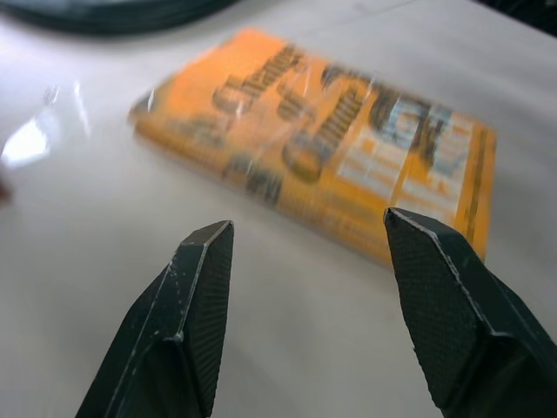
- How far is point column 191, row 151 from where the picture was taken?
- 16.7 centimetres
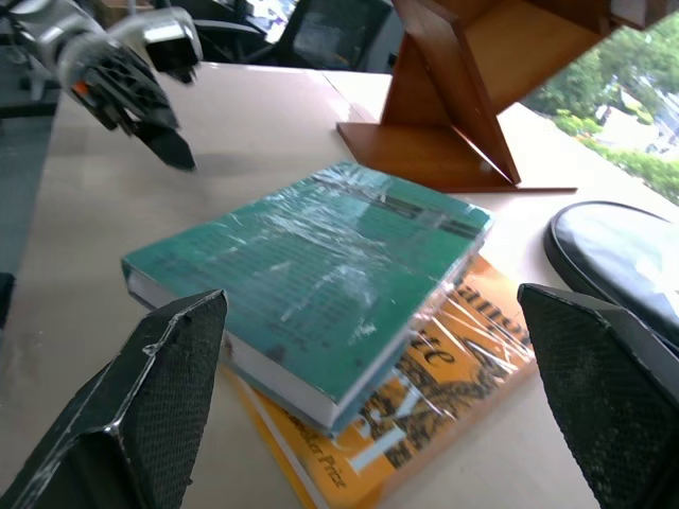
- How far is point column 15, row 299 from where the picture was taken?
- 25.6 centimetres
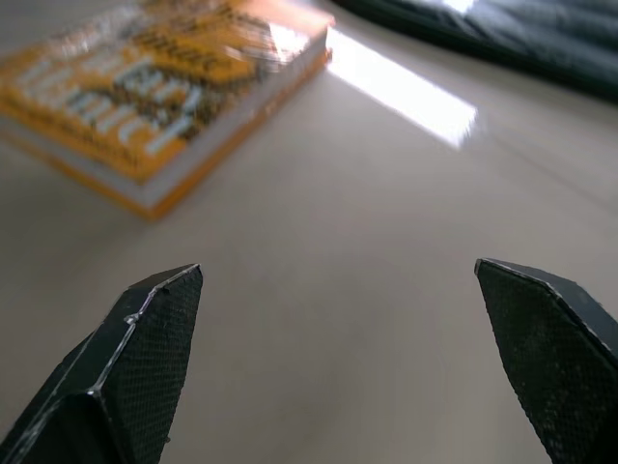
- How far is point column 98, row 156 from where the picture was taken?
- 18.5 centimetres
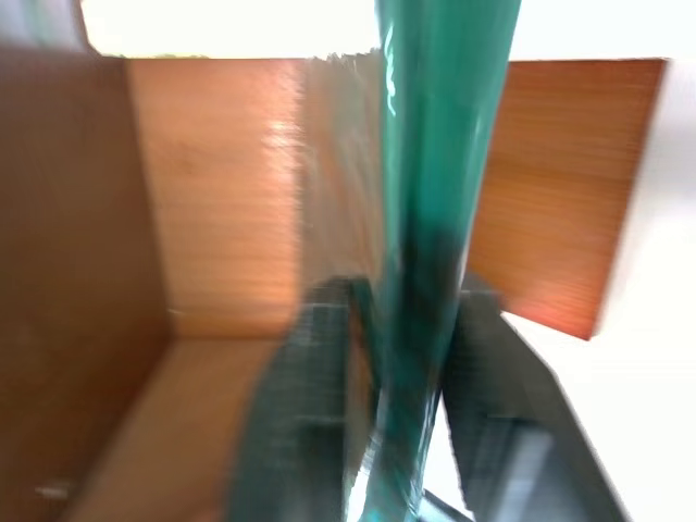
- How far is point column 429, row 189 from where the picture was taken?
- 6.3 centimetres
